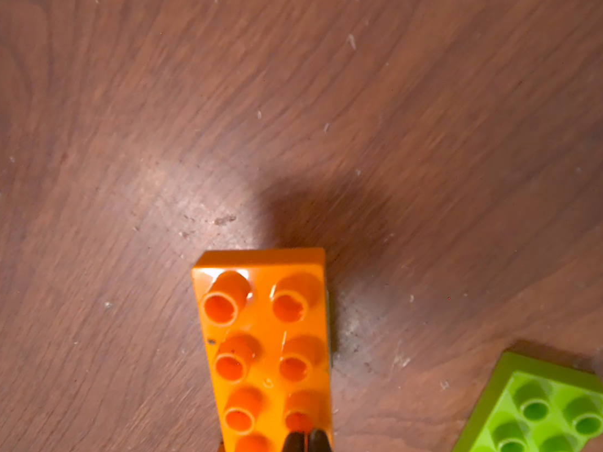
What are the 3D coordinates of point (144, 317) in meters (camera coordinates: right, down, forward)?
(-0.057, 0.031, 0.135)

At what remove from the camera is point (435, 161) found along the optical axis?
0.10 meters

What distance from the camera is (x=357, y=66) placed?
0.320ft

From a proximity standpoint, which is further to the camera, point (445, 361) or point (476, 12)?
point (445, 361)

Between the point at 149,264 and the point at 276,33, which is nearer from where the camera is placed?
the point at 276,33

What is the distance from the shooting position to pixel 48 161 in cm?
12.1

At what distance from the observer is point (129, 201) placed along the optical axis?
121 millimetres

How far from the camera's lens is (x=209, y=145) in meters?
0.11

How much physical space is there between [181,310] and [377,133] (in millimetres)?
87

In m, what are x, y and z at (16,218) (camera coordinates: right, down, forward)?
(-0.098, -0.002, 0.130)

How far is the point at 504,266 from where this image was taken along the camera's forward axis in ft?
0.36

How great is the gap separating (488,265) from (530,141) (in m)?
0.03

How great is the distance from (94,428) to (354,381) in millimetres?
117

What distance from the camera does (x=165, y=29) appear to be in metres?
0.10

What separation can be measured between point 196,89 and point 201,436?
126mm

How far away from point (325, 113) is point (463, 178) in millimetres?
42

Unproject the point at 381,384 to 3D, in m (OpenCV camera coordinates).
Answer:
(0.028, 0.052, 0.128)

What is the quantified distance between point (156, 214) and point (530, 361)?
0.417 feet

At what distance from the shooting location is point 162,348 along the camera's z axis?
0.456 ft

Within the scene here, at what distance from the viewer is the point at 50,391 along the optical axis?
0.16 meters
